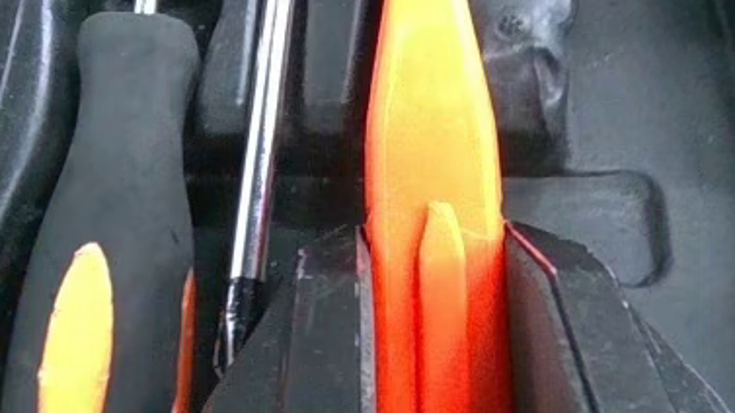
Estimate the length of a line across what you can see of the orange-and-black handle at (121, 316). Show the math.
Actual size ≈ 2.1 cm
Edge pixels: (19, 306), (192, 323)
Apparent size = √((192 - 19)² + (323 - 306)²) = 174 px
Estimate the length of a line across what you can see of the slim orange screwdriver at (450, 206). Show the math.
Actual size ≈ 1.6 cm
Edge pixels: (366, 209), (502, 205)
Apparent size = √((502 - 366)² + (209 - 205)²) = 136 px
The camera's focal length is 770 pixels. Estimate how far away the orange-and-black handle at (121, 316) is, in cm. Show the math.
Distance from the camera = focal length · actual size / apparent size = 770 · 2.1 / 174 = 9.3 cm
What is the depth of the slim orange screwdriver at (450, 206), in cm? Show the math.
Distance from the camera = focal length · actual size / apparent size = 770 · 1.6 / 136 = 9.1 cm
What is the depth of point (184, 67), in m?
0.11
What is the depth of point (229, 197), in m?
0.11
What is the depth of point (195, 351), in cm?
10.3
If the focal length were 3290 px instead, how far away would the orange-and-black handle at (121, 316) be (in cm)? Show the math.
Distance from the camera = focal length · actual size / apparent size = 3290 · 2.1 / 174 = 39.7 cm
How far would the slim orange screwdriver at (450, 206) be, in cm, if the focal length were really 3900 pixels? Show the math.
Distance from the camera = focal length · actual size / apparent size = 3900 · 1.6 / 136 = 45.9 cm
